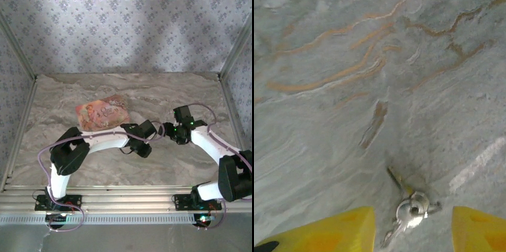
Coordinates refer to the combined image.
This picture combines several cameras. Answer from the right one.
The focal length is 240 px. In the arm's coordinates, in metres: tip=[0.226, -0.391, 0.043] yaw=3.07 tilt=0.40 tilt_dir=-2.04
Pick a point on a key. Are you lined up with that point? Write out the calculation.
Key: pixel (412, 208)
Where the gripper would land: (402, 195)
Offset right in the image: about 0.004 m
Offset up in the image: about -0.007 m
Image right, in the arm's axes = (cos(yaw), sin(yaw)) = (cos(3.07), sin(3.07)) = (-0.997, 0.072)
Image up, in the arm's axes = (-sin(yaw), cos(yaw)) = (-0.072, -0.997)
Move = offset right * image right + offset up * image up = 0.004 * (-0.997, 0.072) + (-0.007) * (-0.072, -0.997) = (-0.003, 0.007) m
Target = tip + move = (0.226, -0.391) + (-0.003, 0.007) = (0.223, -0.384) m
Length of the move = sqrt((-0.003)^2 + 0.007^2) = 0.008 m
Lined up (within 0.02 m)? 0.008 < 0.02, so yes
